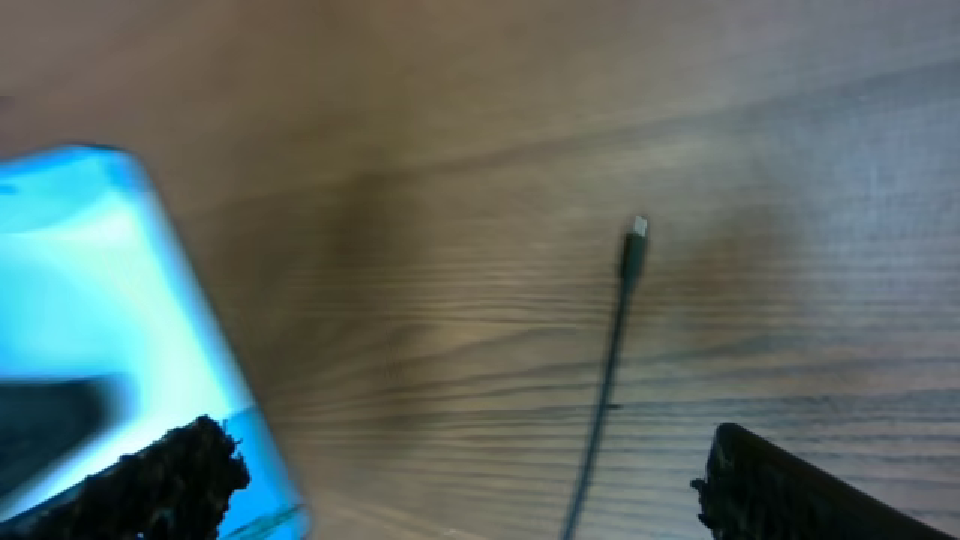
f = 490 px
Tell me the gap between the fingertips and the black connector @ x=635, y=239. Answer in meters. 0.143
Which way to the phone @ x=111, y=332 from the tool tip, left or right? left
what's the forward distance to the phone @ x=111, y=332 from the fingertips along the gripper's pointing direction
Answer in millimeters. 53
